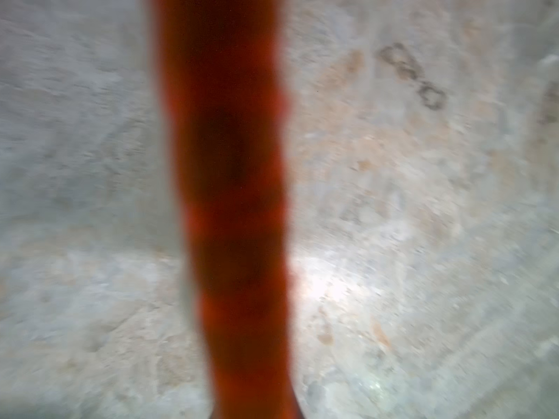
### what is distance of pixel x=389, y=49 to the camera
Use metres. A rough figure will do. Format: JSON
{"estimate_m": 0.17}

### Pixel x=325, y=155 is how far from the camera? Use metres. A rough figure will do. Format: JSON
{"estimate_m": 0.17}

### Depth check: which is nearer the camera, pixel x=45, y=115 or pixel x=474, y=280? Format: JSON
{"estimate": "pixel x=45, y=115"}

### How far from pixel x=45, y=115 is pixel x=325, y=155? Use metres. A rough figure will do. Format: JSON
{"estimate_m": 0.18}

### Depth to pixel x=304, y=218, please. Use metres. A rough figure will do. Format: JSON
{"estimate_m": 0.17}

